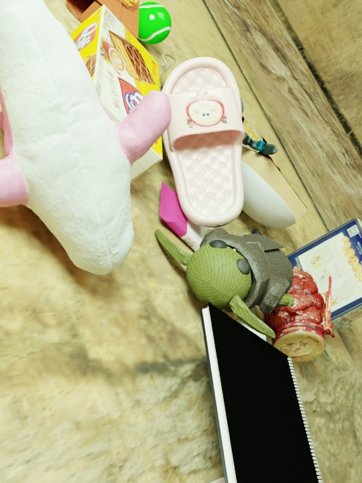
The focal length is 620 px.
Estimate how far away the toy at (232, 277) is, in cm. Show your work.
Opposite edges: (154, 232), (290, 306)
Actual size ≈ 17.8 cm
Size in pixels = √((290 - 154)² + (306 - 232)²) = 155 px
Depth = focal length × actual size / size in pixels = 620 × 17.8 / 155 = 71.2 cm
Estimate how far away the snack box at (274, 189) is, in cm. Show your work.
Opposite edges: (242, 148), (295, 223)
Actual size ≈ 15.4 cm
Size in pixels = √((295 - 242)² + (223 - 148)²) = 92 px
Depth = focal length × actual size / size in pixels = 620 × 15.4 / 92 = 103.8 cm
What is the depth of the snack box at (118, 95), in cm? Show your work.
Opposite edges: (97, 8), (161, 160)
Actual size ≈ 19.5 cm
Size in pixels = √((161 - 97)² + (160 - 8)²) = 165 px
Depth = focal length × actual size / size in pixels = 620 × 19.5 / 165 = 73.3 cm
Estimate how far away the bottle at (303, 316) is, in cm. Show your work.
Opposite edges: (314, 280), (273, 345)
Actual size ≈ 10.4 cm
Size in pixels = √((314 - 273)² + (345 - 280)²) = 77 px
Depth = focal length × actual size / size in pixels = 620 × 10.4 / 77 = 83.7 cm
